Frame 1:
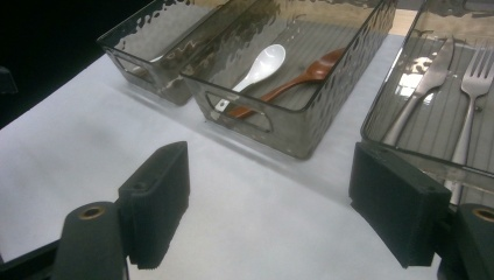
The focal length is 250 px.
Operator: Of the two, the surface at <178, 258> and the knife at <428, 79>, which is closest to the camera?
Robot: The surface at <178, 258>.
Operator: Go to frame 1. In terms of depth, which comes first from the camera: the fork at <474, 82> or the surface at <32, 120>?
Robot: The fork at <474, 82>.
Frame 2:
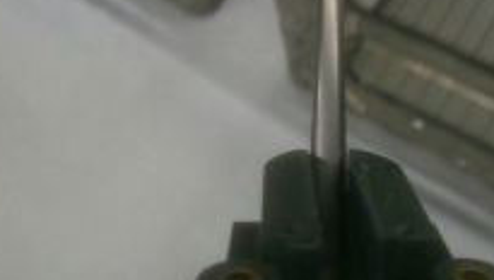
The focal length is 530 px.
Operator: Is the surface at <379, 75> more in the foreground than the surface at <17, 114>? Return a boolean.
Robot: True
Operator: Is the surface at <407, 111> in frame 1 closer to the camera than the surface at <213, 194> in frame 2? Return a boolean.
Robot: False
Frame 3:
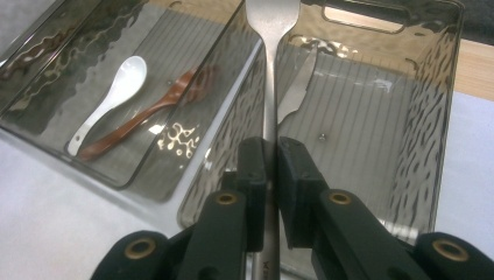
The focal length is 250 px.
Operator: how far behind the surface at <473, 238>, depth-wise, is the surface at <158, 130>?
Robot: About 0.073 meters.
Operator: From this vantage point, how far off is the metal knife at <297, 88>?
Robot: About 0.287 meters.
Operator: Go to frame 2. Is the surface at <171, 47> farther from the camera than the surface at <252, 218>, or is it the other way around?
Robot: The surface at <171, 47>.
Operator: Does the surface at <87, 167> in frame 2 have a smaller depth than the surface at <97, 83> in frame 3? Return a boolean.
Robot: True
